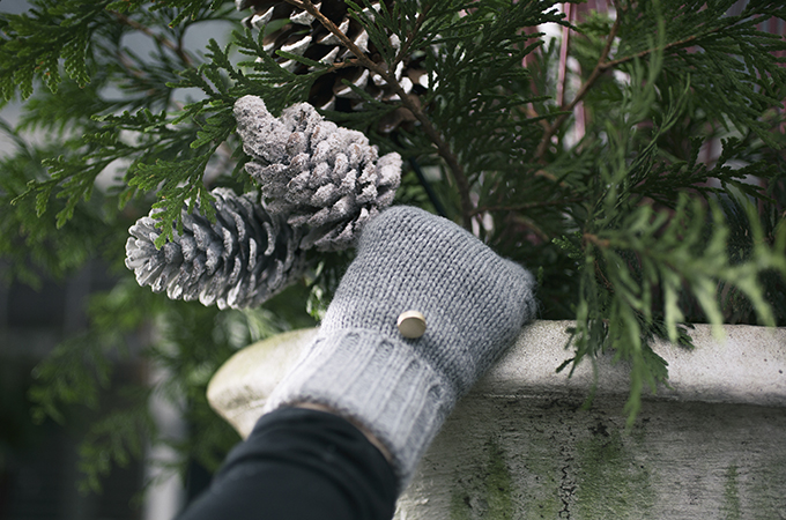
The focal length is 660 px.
The distance from the camera to the snow-dusted pine cone at (x=219, y=255) comes out to 0.48 m.
The photo places the gray knitted mitten at (x=402, y=364) at a depth of 0.44 m.
Measured in 3D, the distance from the snow-dusted pine cone at (x=219, y=255) to the gray knitted mitten at (x=402, y=364) is 0.16 m.
The estimated distance from the spot at pixel (x=778, y=354) to the spot at pixel (x=696, y=348) is 0.05 m.
The spot at pixel (x=778, y=354) sits 0.44 m from the camera.
